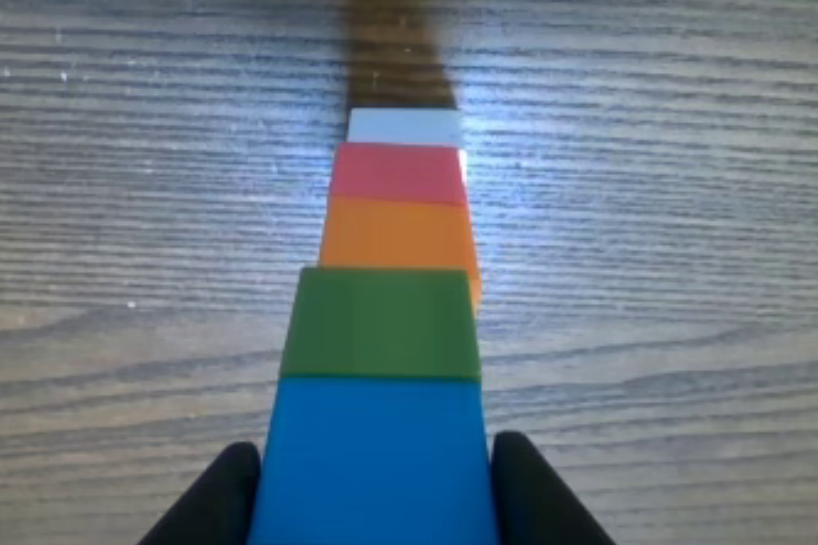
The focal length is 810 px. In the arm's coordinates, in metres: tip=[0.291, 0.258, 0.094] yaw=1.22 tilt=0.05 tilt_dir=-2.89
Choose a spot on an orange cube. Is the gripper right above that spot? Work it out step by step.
Orange cube: pixel (381, 231)
Going straight down, the gripper lands at: (362, 485)
Gap right in the picture ~ 0.001 m
Gap up in the picture ~ 0.013 m
Picture right, in the arm's axes = (cos(yaw), sin(yaw)) = (cos(1.22), sin(1.22)) = (0.344, 0.939)
Picture up, in the arm's axes = (-sin(yaw), cos(yaw)) = (-0.939, 0.344)
Move = gap right * picture right + gap up * picture up = 0.001 * (0.344, 0.939) + 0.013 * (-0.939, 0.344) = (-0.012, 0.005) m
New position = tip + move = (0.291, 0.258) + (-0.012, 0.005) = (0.279, 0.263) m
Distance to move = sqrt((-0.012)**2 + 0.005**2) = 0.013 m
Lined up (within 0.02 m)? 0.013 < 0.02, so yes
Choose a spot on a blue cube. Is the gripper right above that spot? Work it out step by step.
Blue cube: pixel (372, 533)
Going straight down, the gripper lands at: (362, 485)
Gap right in the picture ~ 0.002 m
Gap up in the picture ~ 0.012 m, ignoring height (the point only appears below the landing spot because of the viewpoint)
Picture right, in the arm's axes = (cos(yaw), sin(yaw)) = (cos(1.22), sin(1.22)) = (0.344, 0.939)
Picture up, in the arm's axes = (-sin(yaw), cos(yaw)) = (-0.939, 0.344)
Move = gap right * picture right + gap up * picture up = 0.002 * (0.344, 0.939) + 0.012 * (-0.939, 0.344) = (-0.011, 0.006) m
New position = tip + move = (0.291, 0.258) + (-0.011, 0.006) = (0.280, 0.264) m
Distance to move = sqrt((-0.011)**2 + 0.006**2) = 0.013 m
Lined up (within 0.02 m)? 0.013 < 0.02, so yes
